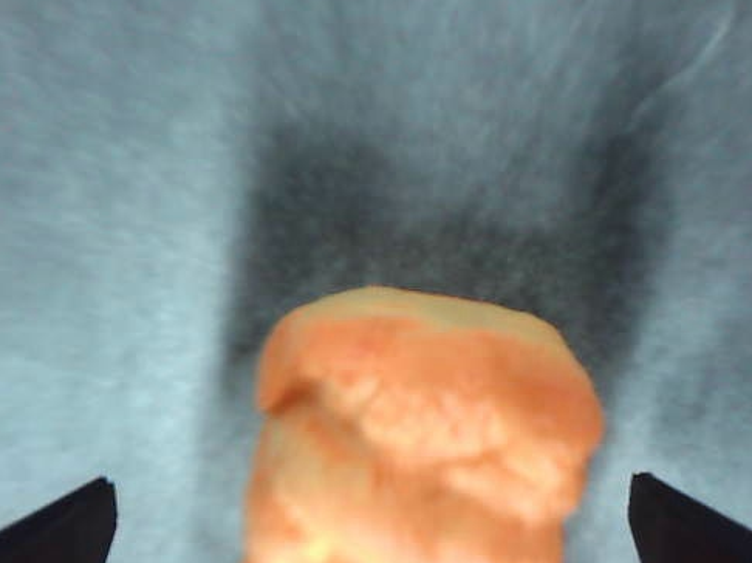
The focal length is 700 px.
If I wanted my jaws lined up with the golden-orange bread seen at (x=421, y=503), how far would I slide sideways? (Unit: cm) Use a full sentence. The lateral move that lines the hand up with the golden-orange bread seen at (x=421, y=503) is 0.7 cm to the right.
